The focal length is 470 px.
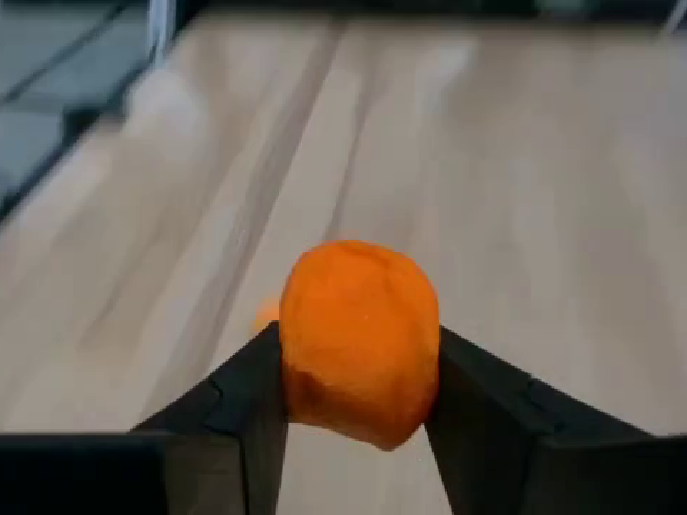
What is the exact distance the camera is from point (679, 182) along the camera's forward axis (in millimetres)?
337

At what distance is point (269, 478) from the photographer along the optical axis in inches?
3.00

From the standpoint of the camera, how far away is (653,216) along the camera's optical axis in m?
0.313

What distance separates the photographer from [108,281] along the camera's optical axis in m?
0.272

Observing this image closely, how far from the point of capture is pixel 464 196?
32.6 cm

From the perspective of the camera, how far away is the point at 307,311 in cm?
8.7

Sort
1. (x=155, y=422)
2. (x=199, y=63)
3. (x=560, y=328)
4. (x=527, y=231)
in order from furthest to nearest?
1. (x=199, y=63)
2. (x=527, y=231)
3. (x=560, y=328)
4. (x=155, y=422)

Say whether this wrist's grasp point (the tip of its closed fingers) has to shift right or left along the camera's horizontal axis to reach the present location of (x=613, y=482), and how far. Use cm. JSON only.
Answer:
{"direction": "right", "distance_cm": 2.5}

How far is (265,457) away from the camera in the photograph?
72 mm

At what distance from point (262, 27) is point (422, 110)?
0.250 metres

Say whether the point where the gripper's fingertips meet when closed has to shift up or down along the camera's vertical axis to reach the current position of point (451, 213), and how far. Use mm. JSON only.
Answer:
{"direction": "up", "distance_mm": 48}

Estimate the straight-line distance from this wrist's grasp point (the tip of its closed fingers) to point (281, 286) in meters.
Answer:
0.165

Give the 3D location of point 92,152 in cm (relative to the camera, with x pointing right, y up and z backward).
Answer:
(-20.7, 8.7, -36.4)

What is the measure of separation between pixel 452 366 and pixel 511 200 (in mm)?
265

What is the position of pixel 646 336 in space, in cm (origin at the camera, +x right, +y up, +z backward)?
(15.5, -4.1, -25.0)

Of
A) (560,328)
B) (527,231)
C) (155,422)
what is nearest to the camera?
(155,422)

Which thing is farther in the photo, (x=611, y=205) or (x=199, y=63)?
(x=199, y=63)

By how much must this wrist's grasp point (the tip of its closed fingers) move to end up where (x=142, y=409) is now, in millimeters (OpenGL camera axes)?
(-99, -55, -107)

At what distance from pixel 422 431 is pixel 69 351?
18.8cm

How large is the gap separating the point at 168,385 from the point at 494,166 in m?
0.267

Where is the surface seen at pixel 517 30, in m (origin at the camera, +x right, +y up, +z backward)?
(0.185, 0.243, -0.511)

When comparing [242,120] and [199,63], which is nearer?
[242,120]

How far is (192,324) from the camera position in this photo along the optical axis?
25.2 cm

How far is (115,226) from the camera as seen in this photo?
305mm

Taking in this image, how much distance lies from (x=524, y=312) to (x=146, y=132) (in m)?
0.325

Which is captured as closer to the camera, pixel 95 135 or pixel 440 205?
pixel 440 205

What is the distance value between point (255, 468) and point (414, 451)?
15.8cm
